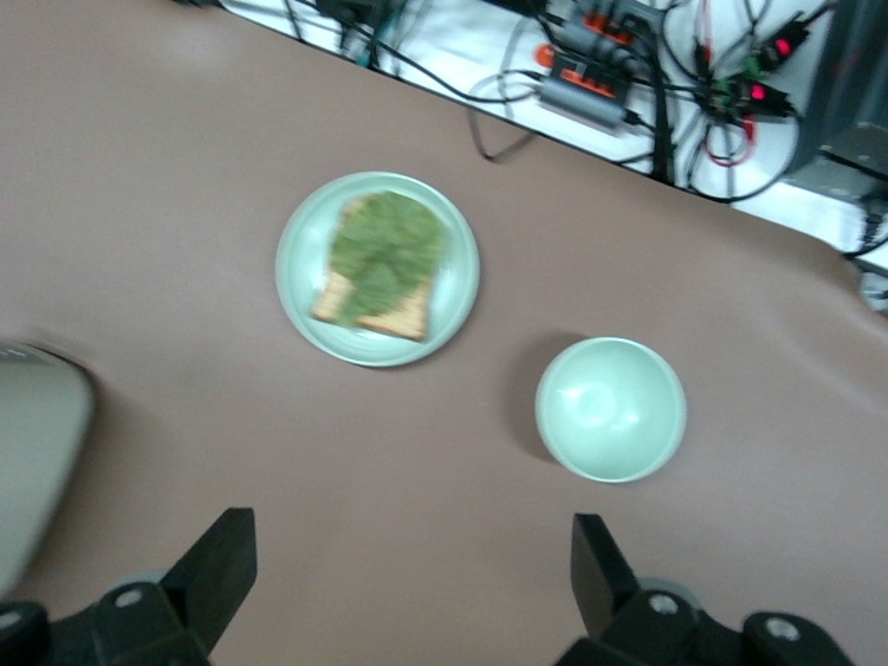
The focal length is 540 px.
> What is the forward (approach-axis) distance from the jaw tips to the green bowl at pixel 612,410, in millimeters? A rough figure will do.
374
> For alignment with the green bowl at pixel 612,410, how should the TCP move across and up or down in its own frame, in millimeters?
175 right, 42 down
